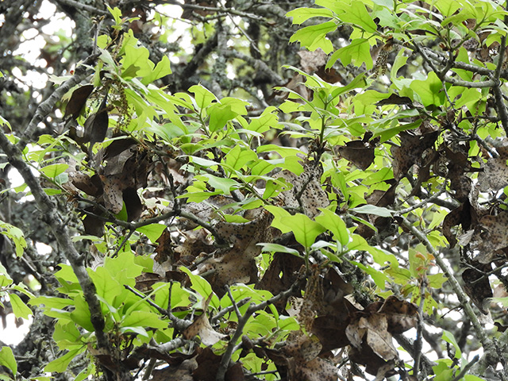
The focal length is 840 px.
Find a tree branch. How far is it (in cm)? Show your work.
Pixel: (456, 290)
Edges: (402, 217), (498, 356)
Size in the image = √((498 − 402)² + (356 − 217)²) = 169 px
Physical size ≈ 26.4 cm
Distance from the camera = focal length × physical size ÷ size in the image = 840 × 26.4 ÷ 169 = 131.2 cm
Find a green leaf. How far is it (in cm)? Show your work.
Pixel: (315, 36)
Edges: (289, 40), (336, 28)
Size in the image = √((336 − 289)² + (40 − 28)²) = 49 px
Physical size ≈ 7.7 cm
Distance from the camera = focal length × physical size ÷ size in the image = 840 × 7.7 ÷ 49 = 132.0 cm
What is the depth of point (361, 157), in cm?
129.9
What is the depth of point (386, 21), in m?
1.204
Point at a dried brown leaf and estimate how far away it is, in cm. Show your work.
Pixel: (203, 328)
Edges: (203, 301), (205, 344)
Size in the image = √((205 − 203)² + (344 − 301)²) = 43 px
Physical size ≈ 5.6 cm
Distance from the camera = focal length × physical size ÷ size in the image = 840 × 5.6 ÷ 43 = 109.4 cm
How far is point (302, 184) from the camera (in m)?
1.242
